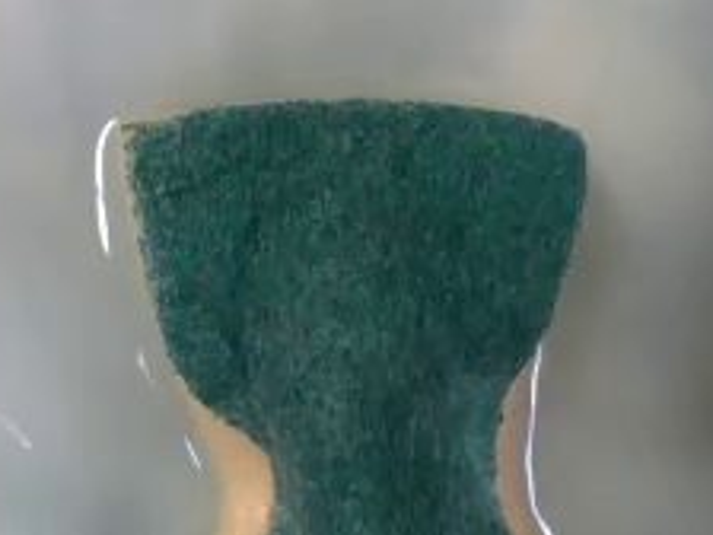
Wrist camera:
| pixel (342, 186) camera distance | 11.7 centimetres |
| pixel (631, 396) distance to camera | 15.2 centimetres |
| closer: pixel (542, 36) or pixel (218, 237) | pixel (218, 237) |
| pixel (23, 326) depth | 14.4 centimetres |
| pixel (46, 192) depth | 14.4 centimetres |
